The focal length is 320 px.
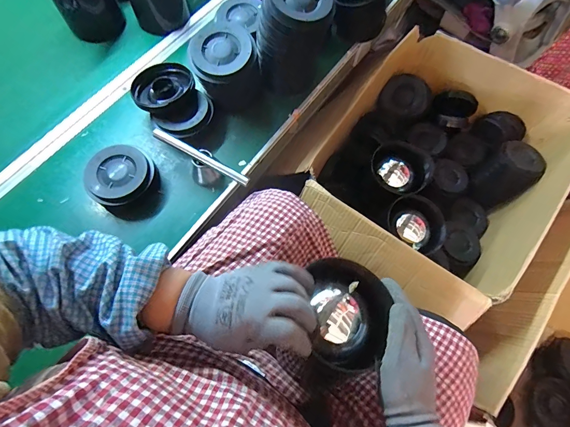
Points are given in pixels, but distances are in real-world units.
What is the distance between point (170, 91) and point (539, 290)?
852mm

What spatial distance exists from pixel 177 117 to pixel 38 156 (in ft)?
0.955

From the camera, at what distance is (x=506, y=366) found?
0.585m

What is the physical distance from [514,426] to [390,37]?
1360 millimetres

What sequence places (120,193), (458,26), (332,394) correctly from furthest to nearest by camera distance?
(458,26)
(120,193)
(332,394)

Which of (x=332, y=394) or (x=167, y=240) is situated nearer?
(x=332, y=394)

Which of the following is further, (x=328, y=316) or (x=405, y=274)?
(x=405, y=274)

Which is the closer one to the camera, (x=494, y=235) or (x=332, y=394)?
(x=332, y=394)

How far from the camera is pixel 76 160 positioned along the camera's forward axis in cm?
62.3

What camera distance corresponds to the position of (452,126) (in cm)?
95.5

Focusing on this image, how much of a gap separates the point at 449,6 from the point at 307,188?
1.068 metres

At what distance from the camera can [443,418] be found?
40.9 cm

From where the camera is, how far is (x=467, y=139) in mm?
973

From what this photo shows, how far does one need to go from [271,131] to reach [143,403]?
545 millimetres

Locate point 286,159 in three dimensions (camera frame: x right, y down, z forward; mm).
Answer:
(3, -143, 852)

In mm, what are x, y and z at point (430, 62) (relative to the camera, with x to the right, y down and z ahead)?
(414, -431, 909)

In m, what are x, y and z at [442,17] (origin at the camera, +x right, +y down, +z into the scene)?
(0.610, -0.761, 1.237)

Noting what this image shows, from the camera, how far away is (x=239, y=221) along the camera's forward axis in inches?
20.35

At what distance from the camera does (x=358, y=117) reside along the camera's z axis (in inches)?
34.62

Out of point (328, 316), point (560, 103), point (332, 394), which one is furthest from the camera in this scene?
point (560, 103)

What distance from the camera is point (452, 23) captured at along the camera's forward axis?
4.045 feet

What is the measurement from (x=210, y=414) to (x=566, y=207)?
2.989 ft

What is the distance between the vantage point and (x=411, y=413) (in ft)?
1.004
